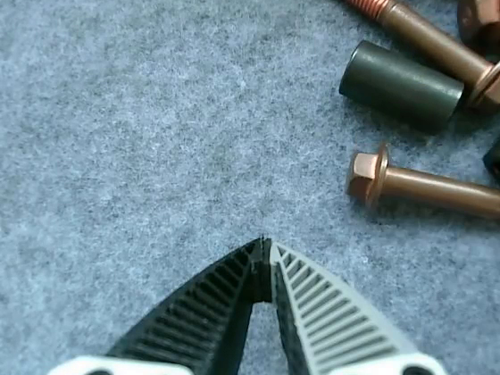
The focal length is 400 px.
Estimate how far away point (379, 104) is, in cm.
16.5
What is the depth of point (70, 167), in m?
0.19
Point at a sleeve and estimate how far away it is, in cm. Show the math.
Pixel: (402, 86)
Edges: (347, 64), (454, 111)
Size in the image = √((454 − 347)² + (111 − 64)²) = 117 px
True size ≈ 4.5 cm
Distance = focal length × true size / size in the image = 400 × 4.5 / 117 = 15.4 cm
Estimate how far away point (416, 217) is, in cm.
16.9
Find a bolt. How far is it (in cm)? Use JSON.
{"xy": [429, 188], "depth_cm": 15.9}
